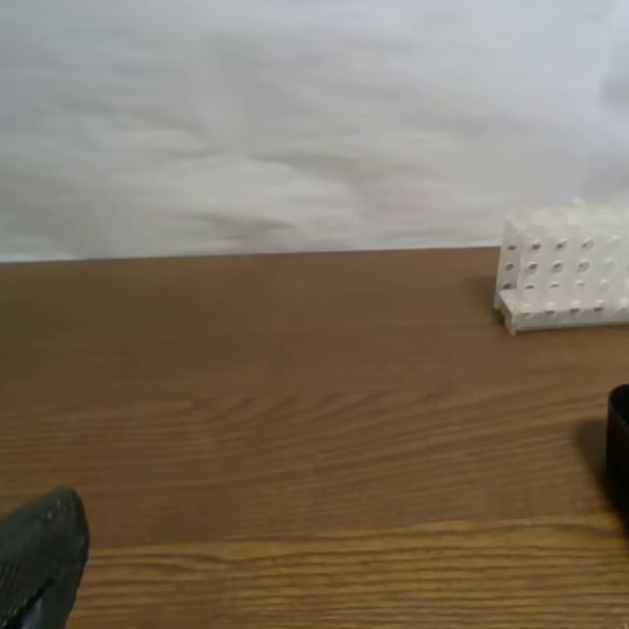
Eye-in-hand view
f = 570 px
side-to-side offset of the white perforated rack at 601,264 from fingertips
Right: 0.188 m.
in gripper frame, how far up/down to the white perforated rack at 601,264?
Down: 0.092 m.
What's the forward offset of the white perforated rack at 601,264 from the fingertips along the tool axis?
Around 0.367 m.
